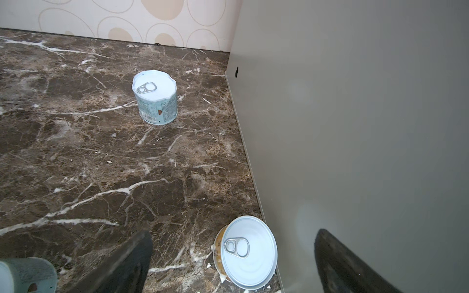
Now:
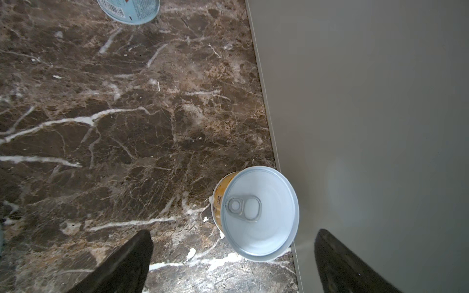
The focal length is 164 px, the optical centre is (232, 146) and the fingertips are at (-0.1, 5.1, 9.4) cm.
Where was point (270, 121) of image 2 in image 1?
[255, 182]
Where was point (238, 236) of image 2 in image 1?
[233, 270]
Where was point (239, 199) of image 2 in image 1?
[233, 241]
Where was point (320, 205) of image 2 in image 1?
[292, 242]
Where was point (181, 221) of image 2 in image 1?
[190, 268]
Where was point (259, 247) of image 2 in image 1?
[250, 278]
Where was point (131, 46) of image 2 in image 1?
[158, 138]
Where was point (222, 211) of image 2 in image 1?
[221, 251]
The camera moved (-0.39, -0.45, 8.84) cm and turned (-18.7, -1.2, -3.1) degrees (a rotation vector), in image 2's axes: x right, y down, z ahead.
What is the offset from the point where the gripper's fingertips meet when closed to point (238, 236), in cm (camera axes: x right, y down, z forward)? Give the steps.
Same point in image 1: (233, 270)
Lens distortion: small, but non-square pixels can throw off triangulation
Depth by eye ≈ 13.9 cm
Right of the camera ≈ 0.5 cm
Down from the camera ≈ 7.1 cm
Offset = (right, down, depth) - fingertips = (0.5, 7.1, 13.9) - (-0.1, 5.1, 9.4) = (0.6, 2.0, 4.5) cm
Between the fingers? no
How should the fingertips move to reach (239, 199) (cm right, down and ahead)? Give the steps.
Same point in image 1: (233, 241)
Lens distortion: small, but non-square pixels can throw off triangulation
Depth by eye ≈ 14.6 cm
Right of the camera ≈ 0.6 cm
Down from the camera ≈ 4.4 cm
Offset = (right, down, depth) - fingertips = (0.6, 4.4, 14.6) - (-0.1, 5.1, 9.4) = (0.7, -0.7, 5.2) cm
Between the fingers? no
